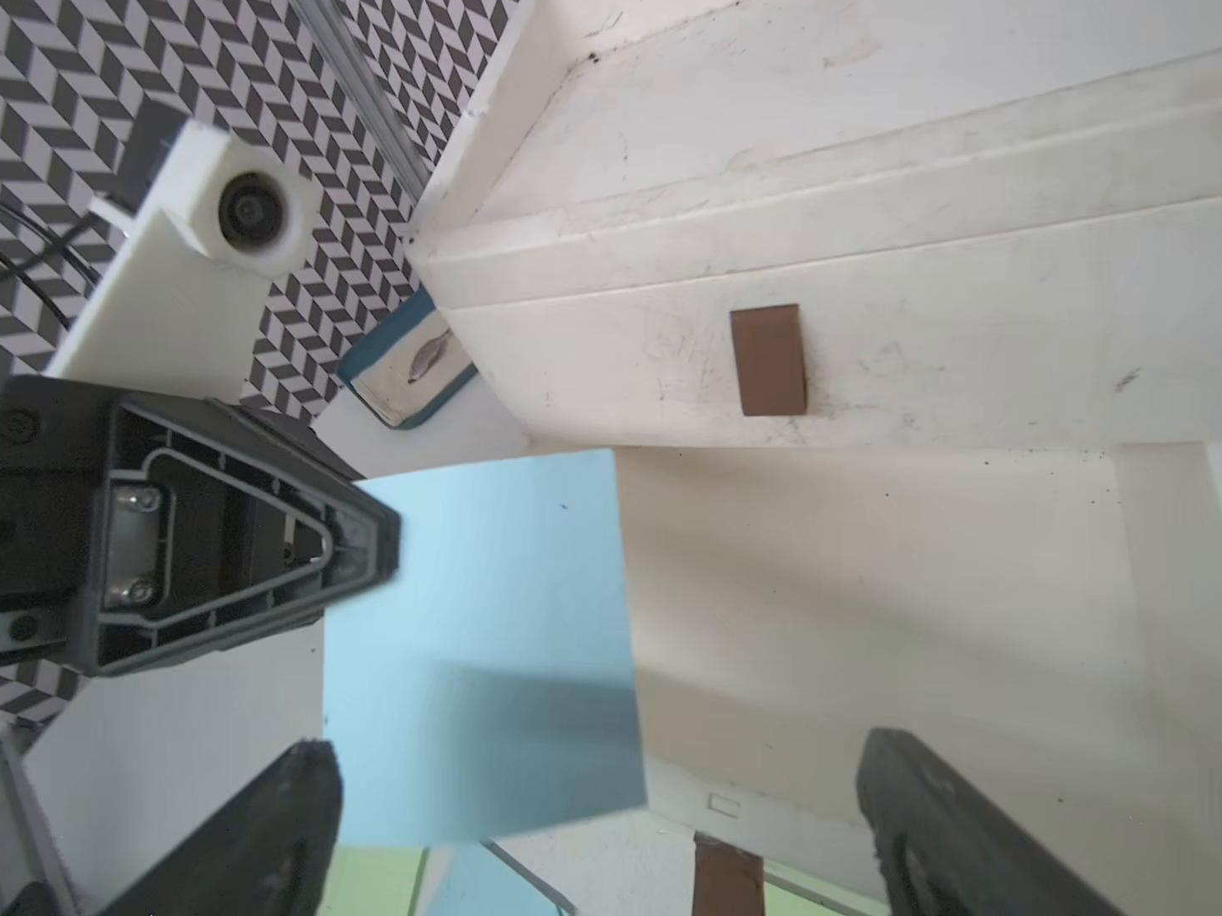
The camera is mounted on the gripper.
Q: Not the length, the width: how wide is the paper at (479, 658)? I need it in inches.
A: About 2.8 inches.
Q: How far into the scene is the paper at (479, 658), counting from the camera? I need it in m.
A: The depth is 0.125 metres.
